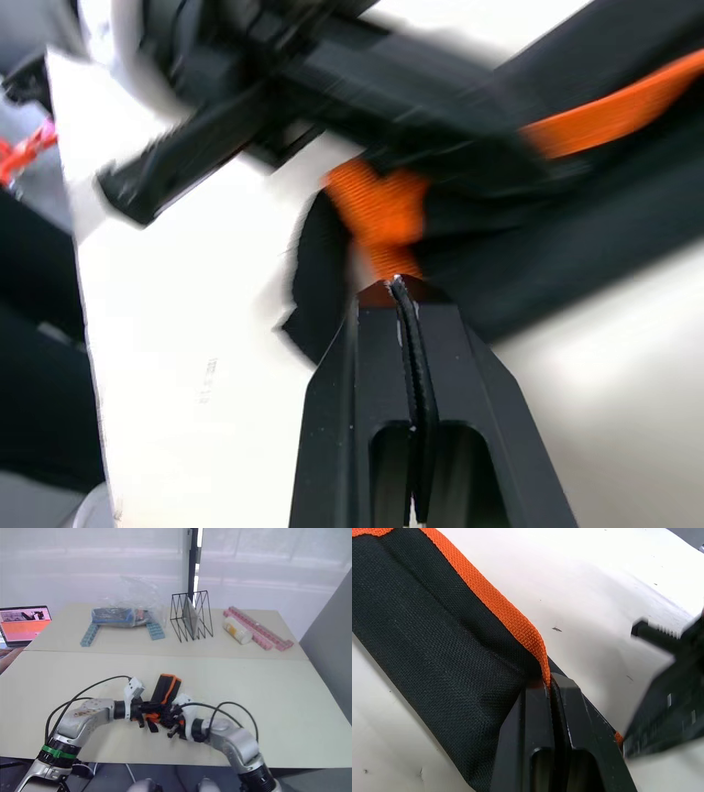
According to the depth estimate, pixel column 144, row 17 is 4.1in from the camera.
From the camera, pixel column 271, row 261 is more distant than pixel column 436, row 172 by 1.8in.
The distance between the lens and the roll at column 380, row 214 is 4.4in.
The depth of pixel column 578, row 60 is 4.1in.
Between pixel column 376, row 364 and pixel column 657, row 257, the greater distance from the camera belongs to pixel column 657, row 257.
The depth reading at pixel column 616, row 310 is 3.7in.
